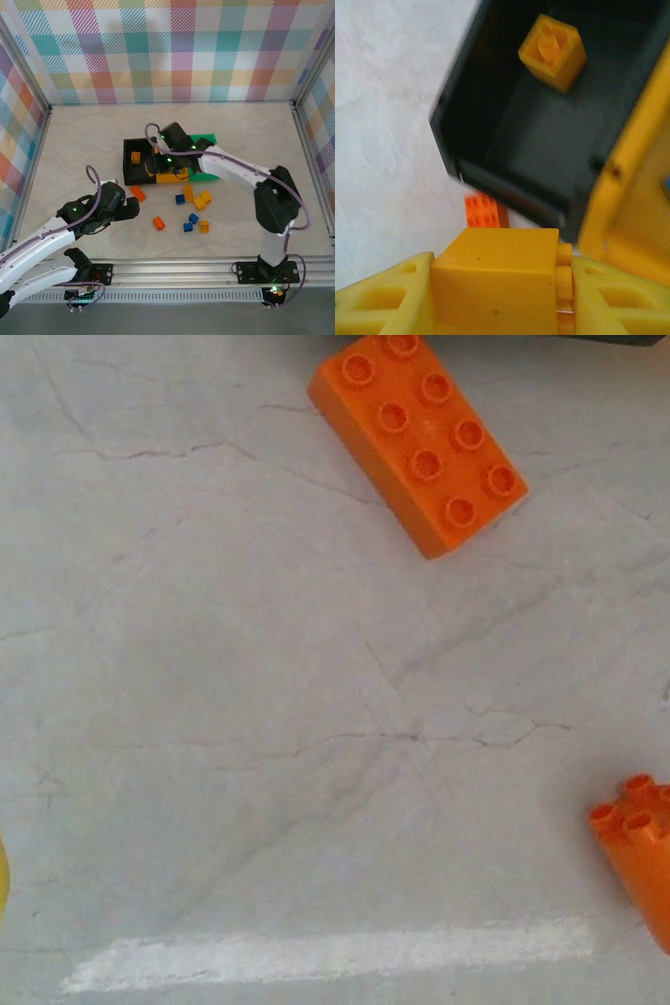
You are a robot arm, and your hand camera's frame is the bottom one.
### Report the distance the small orange lego @ <647, 862> lies ahead of the fingertips along the gripper's heading. [centimetres] A rough figure will do. Reply in plain English.
Still 7cm.

### Report the distance the oblong orange lego @ <416, 439> lies ahead of the fingertips along the gripper's heading. [centimetres] A rough figure will do. Reply in plain English.
Still 12cm.

### Tell me if the tool tip is pointed at the oblong orange lego @ <416, 439> with no more than 2.6cm of miss. Return a boolean.
false

### Is the gripper more to the left than the small orange lego @ <647, 862> is? Return a boolean.
true

### From what the wrist cam shows, up or down to be dead-on the small orange lego @ <647, 862>? Reply in plain English.
Needs to go down.

